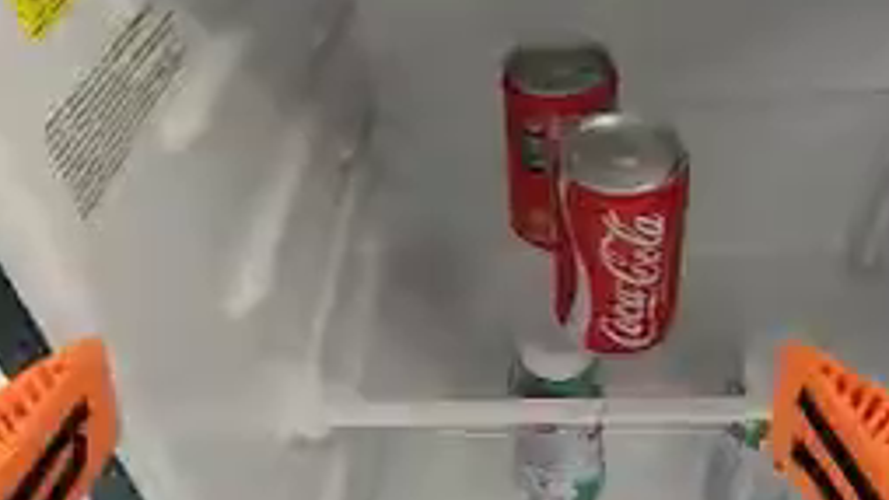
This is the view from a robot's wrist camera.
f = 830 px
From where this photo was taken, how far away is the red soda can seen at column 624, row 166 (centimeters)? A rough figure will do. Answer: 35 centimeters
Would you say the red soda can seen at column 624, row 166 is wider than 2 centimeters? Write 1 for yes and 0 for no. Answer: 1
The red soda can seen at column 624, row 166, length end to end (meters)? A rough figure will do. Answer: 0.11 meters
